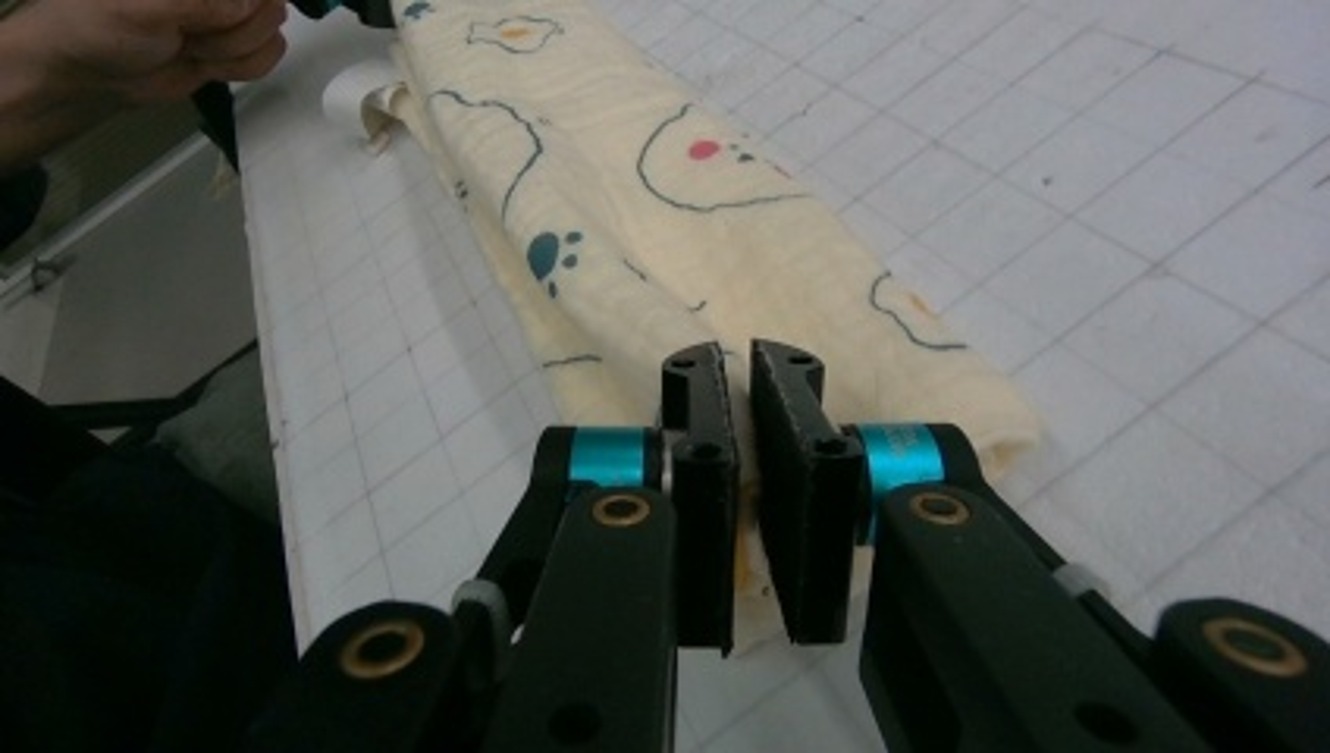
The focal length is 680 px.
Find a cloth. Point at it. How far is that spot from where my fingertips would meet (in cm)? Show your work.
Where the fingertips would meet: pixel (718, 415), depth: about 11.2 cm
Cloth: pixel (663, 246), depth: about 16.7 cm
Forward = object depth - fingertip depth = 16.7 - 11.2 = 5.5 cm
Right of the fingertips: about -0.9 cm
Down from the fingertips: about -3.8 cm
Total distance = sqrt(forward^2 + right^2 + down^2) = sqrt(5.5^2 + (-0.9)^2 + (-3.8)^2) = 6.7 cm
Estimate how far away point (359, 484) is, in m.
0.18
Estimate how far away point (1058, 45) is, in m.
0.16
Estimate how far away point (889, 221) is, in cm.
15.5
